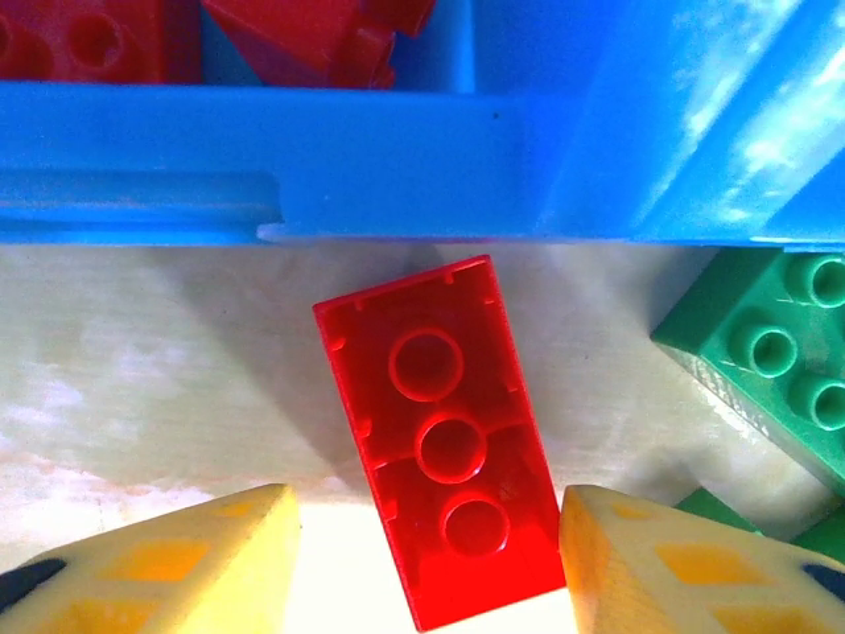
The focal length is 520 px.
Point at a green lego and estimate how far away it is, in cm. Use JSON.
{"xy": [755, 329], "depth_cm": 9.3}
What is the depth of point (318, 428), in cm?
11.4
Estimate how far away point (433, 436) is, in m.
0.092
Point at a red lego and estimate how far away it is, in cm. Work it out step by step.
Position in the image: (420, 350)
Edges: (401, 281), (496, 606)
Size in the image = √((496 - 401)² + (606 - 281)²) = 339 px
Real size ≈ 6.1 cm
Depth = focal length · real size / size in the image = 520 · 6.1 / 339 = 9.4 cm
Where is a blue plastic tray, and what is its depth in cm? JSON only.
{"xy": [681, 122], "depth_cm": 4.1}
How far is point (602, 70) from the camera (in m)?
0.037
